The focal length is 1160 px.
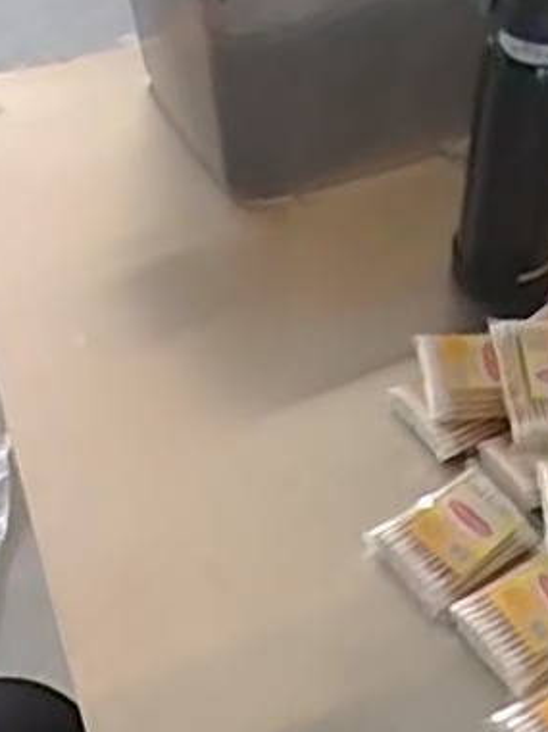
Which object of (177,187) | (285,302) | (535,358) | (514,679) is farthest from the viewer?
(177,187)

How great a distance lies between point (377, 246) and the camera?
0.876 metres

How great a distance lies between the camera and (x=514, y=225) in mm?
719

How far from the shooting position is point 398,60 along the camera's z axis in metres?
0.889

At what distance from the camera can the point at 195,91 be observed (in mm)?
932

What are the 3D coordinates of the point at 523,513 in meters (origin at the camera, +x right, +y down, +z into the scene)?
(0.134, 0.079, 0.617)

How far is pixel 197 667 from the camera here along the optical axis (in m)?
0.579

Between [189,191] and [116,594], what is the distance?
500 millimetres

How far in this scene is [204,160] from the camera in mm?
999

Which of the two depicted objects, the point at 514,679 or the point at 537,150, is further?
the point at 537,150

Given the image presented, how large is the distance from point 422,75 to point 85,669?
0.549 metres

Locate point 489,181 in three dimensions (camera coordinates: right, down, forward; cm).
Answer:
(13.1, -11.2, 69.7)

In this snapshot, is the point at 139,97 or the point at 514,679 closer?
the point at 514,679

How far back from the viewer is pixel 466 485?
63.0cm

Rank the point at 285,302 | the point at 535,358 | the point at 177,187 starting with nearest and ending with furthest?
the point at 535,358
the point at 285,302
the point at 177,187

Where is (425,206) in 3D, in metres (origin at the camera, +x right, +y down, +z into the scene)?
(0.114, -0.119, 0.860)

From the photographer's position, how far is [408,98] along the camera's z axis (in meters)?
0.925

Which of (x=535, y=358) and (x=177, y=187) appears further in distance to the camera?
(x=177, y=187)

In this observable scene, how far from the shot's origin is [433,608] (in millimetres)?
587

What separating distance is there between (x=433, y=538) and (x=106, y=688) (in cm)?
18.0

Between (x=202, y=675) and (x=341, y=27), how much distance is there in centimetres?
48.5

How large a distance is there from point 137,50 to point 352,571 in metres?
0.482

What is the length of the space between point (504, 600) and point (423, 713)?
0.076m
